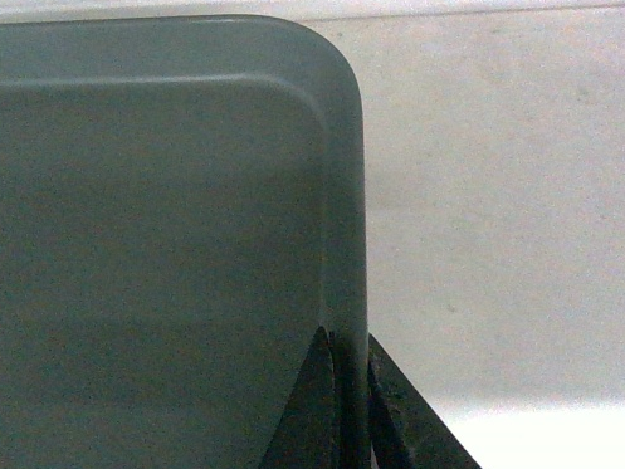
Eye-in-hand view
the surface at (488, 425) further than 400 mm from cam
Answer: No
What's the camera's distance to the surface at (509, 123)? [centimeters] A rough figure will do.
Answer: Around 24 cm
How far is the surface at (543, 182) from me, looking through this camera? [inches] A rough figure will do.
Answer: Around 9 in
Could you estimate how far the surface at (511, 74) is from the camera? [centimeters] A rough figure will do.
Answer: Around 26 cm
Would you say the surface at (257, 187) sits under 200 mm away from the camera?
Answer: Yes
